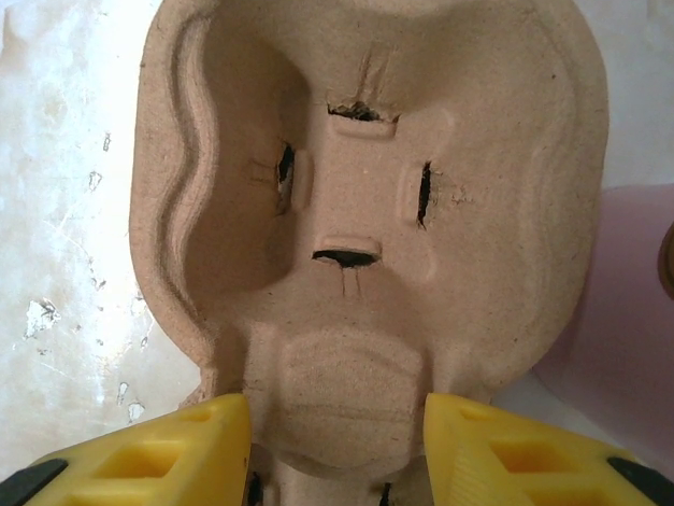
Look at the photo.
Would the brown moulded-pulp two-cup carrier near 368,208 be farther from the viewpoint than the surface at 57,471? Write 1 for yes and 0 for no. 1
